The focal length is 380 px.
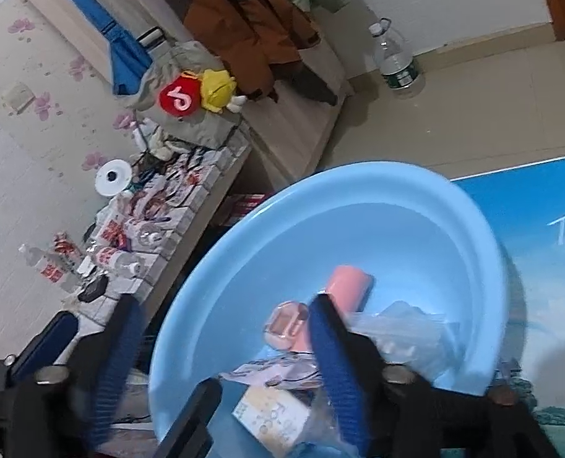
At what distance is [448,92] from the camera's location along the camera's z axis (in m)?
1.31

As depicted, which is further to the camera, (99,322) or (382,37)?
(382,37)

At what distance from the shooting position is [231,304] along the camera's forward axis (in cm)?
32.8

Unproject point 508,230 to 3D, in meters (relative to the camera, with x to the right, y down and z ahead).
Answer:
(0.193, 0.004, 0.280)

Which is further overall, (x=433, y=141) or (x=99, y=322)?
(x=433, y=141)

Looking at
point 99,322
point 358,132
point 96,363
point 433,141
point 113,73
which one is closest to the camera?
point 96,363

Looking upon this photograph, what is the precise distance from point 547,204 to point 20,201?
126.0cm

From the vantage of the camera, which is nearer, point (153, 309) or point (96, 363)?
point (96, 363)

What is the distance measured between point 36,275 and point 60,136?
1.555 ft

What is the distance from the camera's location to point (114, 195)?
1.14 meters

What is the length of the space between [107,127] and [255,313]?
1.15 m

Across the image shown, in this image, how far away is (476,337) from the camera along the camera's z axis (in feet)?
0.53

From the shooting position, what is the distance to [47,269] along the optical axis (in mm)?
1027

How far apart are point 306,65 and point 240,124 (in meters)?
0.40

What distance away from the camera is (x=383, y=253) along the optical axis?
0.31m

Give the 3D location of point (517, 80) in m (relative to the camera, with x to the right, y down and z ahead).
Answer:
(0.884, -0.510, 1.116)

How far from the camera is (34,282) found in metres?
1.00

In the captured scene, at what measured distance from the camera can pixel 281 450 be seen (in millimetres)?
233

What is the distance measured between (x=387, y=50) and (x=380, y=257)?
133.8cm

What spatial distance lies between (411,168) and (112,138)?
4.046 ft

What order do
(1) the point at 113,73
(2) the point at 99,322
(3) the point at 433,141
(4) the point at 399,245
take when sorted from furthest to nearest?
1. (3) the point at 433,141
2. (1) the point at 113,73
3. (2) the point at 99,322
4. (4) the point at 399,245

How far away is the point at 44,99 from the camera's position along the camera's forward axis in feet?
3.38

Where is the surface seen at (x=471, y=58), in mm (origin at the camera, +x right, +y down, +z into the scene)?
(811, -674, 1317)
